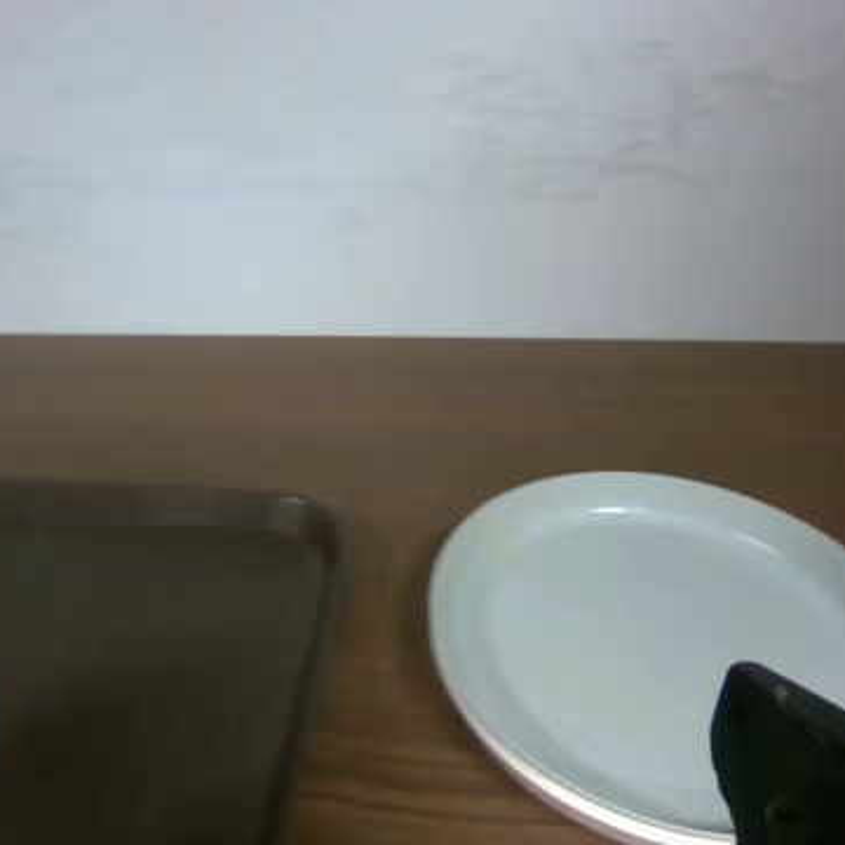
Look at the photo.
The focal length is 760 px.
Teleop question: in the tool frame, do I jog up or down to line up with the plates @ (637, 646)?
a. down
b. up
a.
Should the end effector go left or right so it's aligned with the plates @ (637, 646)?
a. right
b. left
a.
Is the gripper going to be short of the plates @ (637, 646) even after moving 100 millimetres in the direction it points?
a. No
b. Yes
b.
